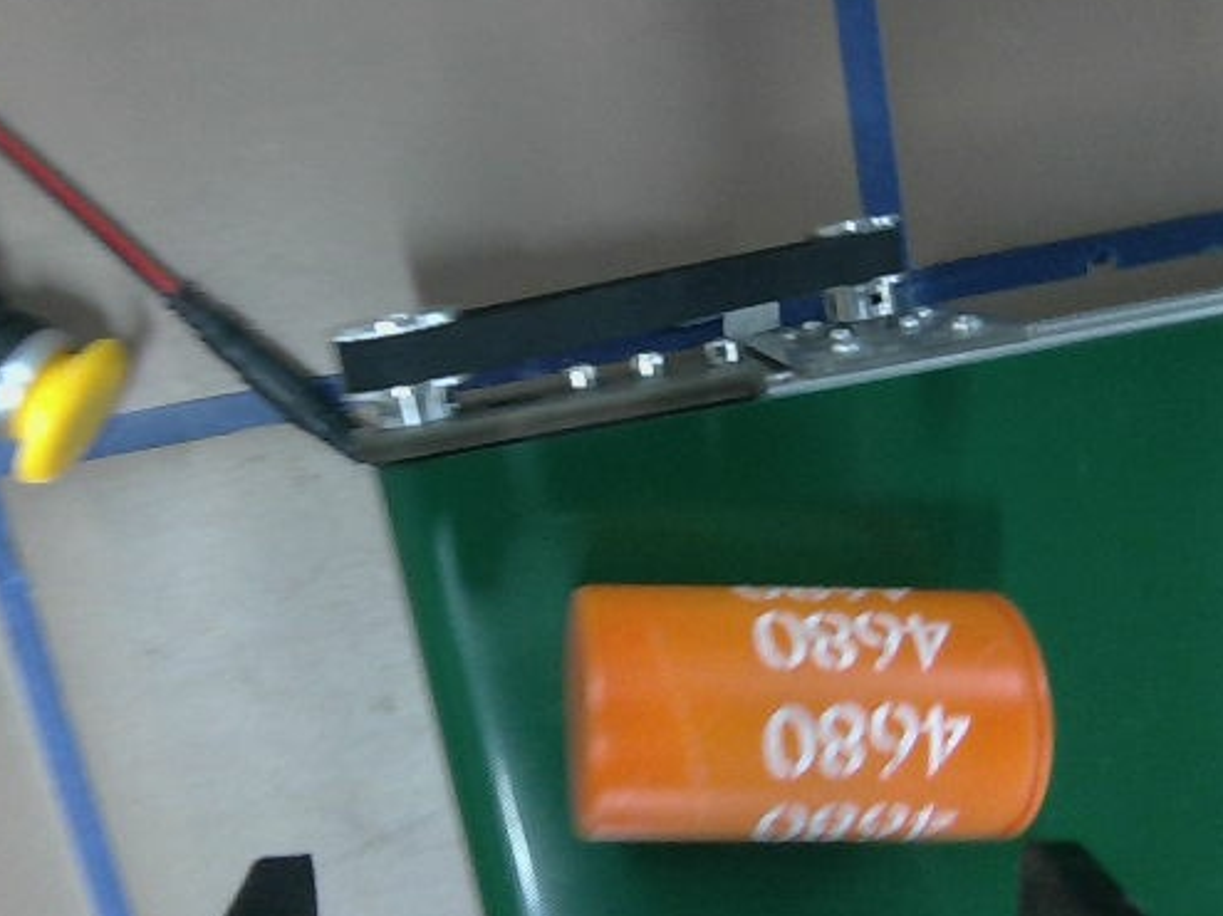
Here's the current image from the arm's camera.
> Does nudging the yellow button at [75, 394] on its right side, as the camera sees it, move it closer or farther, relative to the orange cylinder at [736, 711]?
farther
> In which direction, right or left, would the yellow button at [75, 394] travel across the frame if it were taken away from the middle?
left
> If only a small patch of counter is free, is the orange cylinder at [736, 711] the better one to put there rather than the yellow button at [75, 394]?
no
